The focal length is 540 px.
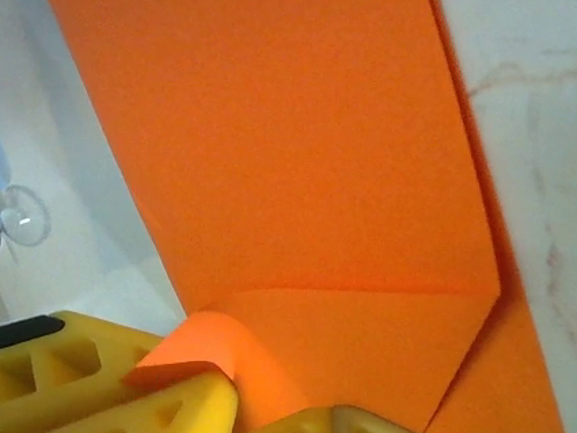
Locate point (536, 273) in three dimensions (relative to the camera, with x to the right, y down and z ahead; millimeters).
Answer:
(25, 6, 52)

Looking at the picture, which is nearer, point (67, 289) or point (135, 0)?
point (135, 0)

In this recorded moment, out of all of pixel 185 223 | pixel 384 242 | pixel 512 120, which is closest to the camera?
pixel 512 120

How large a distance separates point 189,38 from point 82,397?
0.076 meters

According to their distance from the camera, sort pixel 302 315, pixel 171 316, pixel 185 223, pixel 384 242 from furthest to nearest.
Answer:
pixel 171 316, pixel 185 223, pixel 302 315, pixel 384 242

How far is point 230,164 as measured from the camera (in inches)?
3.79

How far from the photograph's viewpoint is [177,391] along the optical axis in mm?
113

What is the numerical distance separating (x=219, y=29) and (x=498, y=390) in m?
0.066

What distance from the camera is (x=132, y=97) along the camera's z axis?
0.121 meters

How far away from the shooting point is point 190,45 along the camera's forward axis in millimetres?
94

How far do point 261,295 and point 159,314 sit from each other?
7.0 cm

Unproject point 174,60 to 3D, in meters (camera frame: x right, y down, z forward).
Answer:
(-0.021, -0.028, 0.100)

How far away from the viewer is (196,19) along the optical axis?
0.295ft

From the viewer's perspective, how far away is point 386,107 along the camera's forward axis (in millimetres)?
63

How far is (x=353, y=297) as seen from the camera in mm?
79

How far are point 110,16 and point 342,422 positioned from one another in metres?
0.094

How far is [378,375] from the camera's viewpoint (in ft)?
0.260

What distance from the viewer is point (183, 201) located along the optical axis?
11.7 centimetres

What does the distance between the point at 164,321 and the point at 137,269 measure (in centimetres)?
1.8

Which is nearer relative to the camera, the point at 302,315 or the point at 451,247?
the point at 451,247

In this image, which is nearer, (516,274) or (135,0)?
(516,274)

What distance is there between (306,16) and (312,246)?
0.111 feet

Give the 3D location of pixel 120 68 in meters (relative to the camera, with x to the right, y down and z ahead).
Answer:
(-0.037, -0.032, 0.122)
